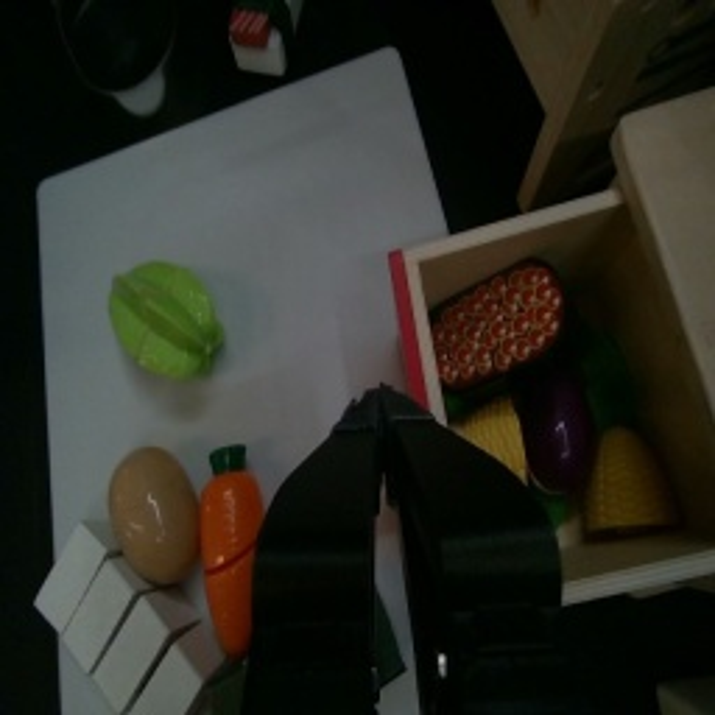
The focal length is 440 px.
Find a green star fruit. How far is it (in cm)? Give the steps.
Position in the image: (166, 317)
Endpoints: (121, 345), (211, 300)
Apparent size = √((211 − 121)² + (345 − 300)²) = 101 px
Actual size ≈ 5.5 cm
Distance = focal length × actual size ÷ apparent size = 440 × 5.5 ÷ 101 = 24.0 cm
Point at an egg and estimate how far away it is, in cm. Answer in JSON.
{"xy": [149, 512], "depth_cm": 22.7}
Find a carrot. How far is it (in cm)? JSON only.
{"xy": [233, 548], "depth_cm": 22.7}
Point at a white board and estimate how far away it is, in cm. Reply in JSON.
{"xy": [249, 196], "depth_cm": 30.4}
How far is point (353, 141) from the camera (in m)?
0.308
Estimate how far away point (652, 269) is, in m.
0.167
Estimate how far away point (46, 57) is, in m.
0.352
